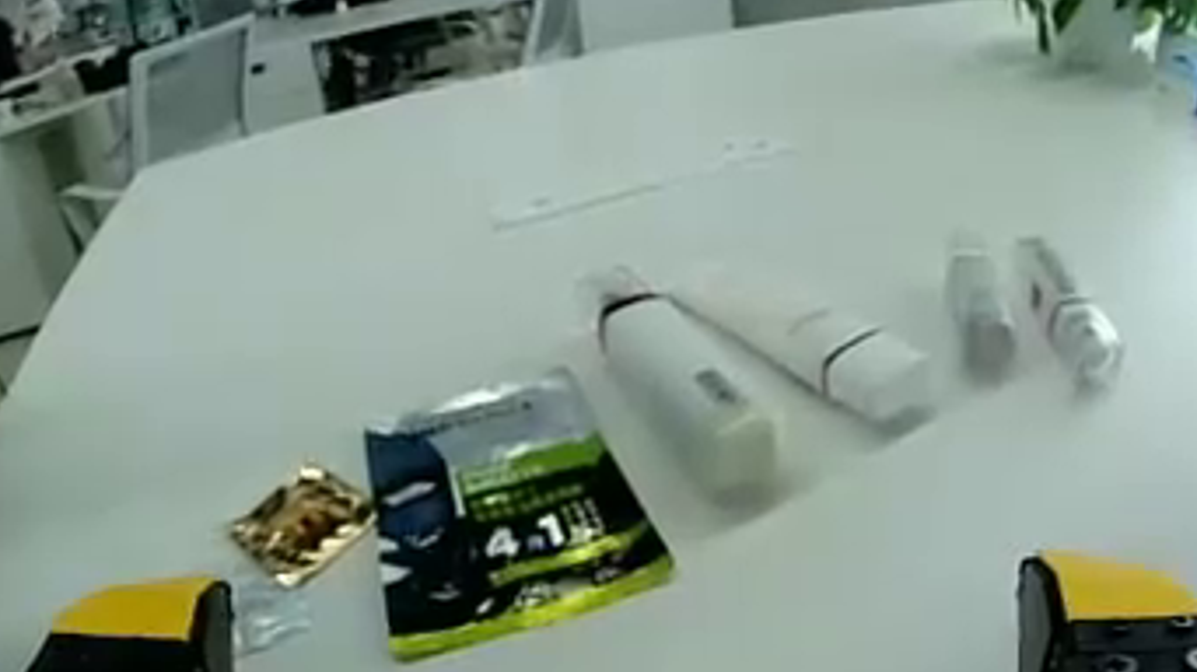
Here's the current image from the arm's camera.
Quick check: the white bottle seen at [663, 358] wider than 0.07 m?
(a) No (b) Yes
a
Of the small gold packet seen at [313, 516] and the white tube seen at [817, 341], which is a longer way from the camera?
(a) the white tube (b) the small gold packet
a
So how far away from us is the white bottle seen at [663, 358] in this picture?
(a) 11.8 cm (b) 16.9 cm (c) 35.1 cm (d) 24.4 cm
c
